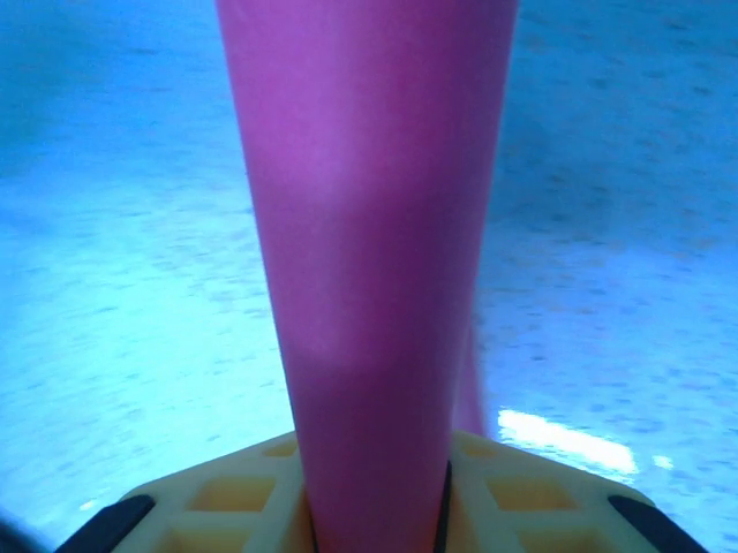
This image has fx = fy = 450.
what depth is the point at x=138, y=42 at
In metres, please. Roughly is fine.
0.20 m
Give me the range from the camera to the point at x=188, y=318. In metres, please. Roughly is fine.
0.22 m
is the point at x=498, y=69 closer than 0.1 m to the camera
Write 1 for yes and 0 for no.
1
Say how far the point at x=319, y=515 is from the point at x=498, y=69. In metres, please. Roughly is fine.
0.07 m
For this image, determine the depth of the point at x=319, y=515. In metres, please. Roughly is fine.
0.07 m
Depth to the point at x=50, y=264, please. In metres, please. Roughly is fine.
0.25 m
